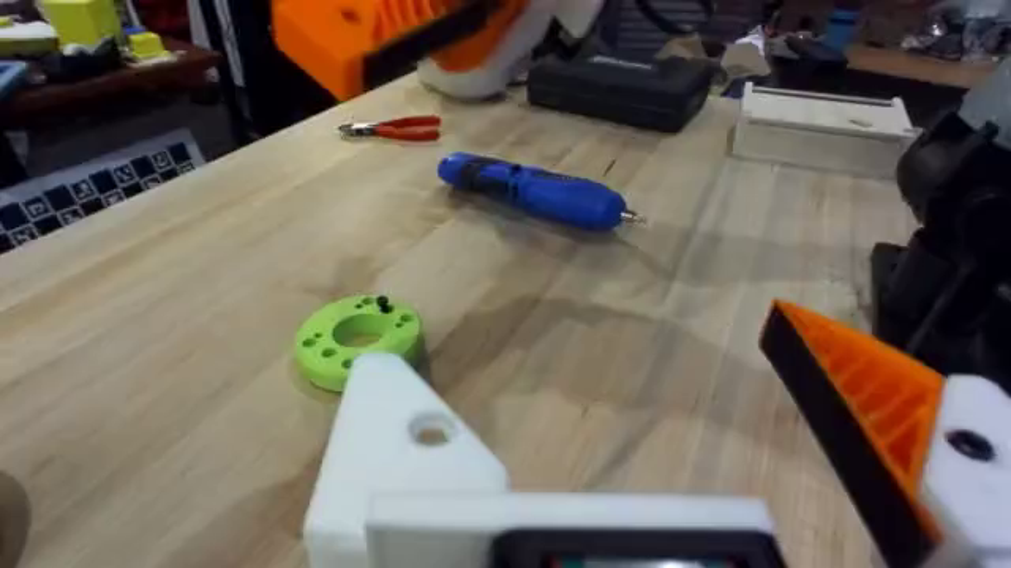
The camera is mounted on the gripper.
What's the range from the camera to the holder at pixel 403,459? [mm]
127 millimeters
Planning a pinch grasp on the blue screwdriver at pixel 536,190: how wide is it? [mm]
47 millimeters
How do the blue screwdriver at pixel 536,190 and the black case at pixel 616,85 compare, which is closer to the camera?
the blue screwdriver
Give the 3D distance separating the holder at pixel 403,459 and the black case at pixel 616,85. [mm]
729 millimeters
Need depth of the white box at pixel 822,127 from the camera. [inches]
26.1 inches
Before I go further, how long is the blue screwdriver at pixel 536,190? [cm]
22.0 centimeters
